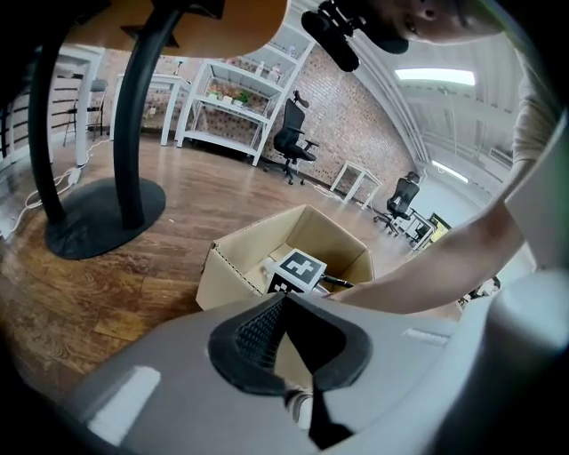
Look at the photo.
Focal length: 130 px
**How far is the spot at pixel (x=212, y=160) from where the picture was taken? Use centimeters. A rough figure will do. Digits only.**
119

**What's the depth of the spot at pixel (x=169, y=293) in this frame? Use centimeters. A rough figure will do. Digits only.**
25

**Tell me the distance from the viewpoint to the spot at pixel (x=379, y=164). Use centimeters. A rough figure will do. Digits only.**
298

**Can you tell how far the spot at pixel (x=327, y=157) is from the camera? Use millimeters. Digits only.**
2508

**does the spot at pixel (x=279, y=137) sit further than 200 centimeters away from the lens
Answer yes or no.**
No.

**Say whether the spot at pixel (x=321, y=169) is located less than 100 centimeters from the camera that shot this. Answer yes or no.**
No.

